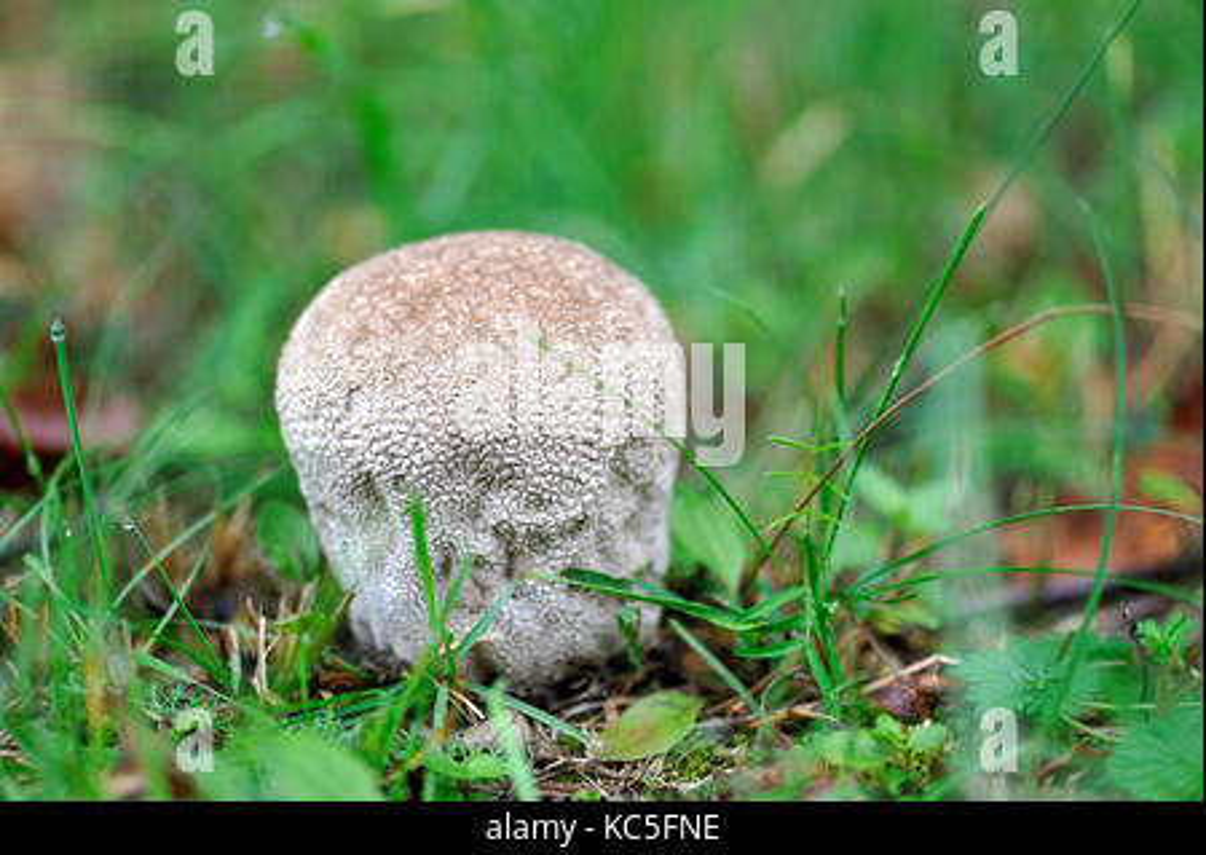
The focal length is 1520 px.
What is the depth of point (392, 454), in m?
0.234
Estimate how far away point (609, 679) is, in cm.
26.3
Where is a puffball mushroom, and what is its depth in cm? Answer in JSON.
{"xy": [486, 440], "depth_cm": 23.3}
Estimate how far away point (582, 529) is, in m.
0.244
